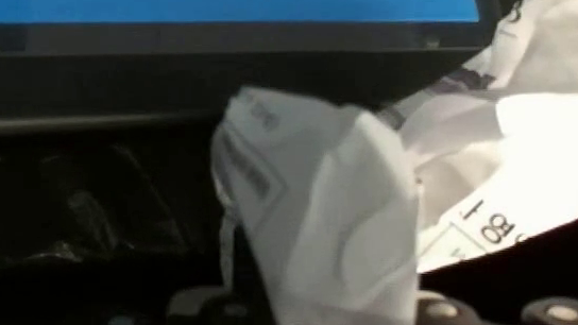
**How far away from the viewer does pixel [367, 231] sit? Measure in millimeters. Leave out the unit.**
131

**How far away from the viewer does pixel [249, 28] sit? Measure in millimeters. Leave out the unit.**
191

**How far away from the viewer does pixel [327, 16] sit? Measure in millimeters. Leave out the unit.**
200

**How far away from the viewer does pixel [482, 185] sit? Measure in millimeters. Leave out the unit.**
166

